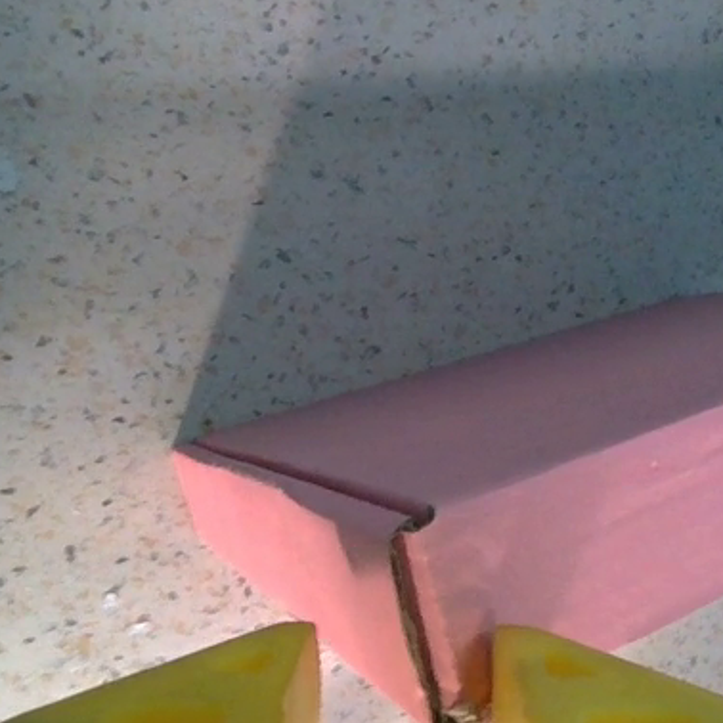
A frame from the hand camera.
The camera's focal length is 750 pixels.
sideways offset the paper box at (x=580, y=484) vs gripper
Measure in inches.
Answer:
1.0 in to the right
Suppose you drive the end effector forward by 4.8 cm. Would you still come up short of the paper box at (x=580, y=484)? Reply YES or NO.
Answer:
NO
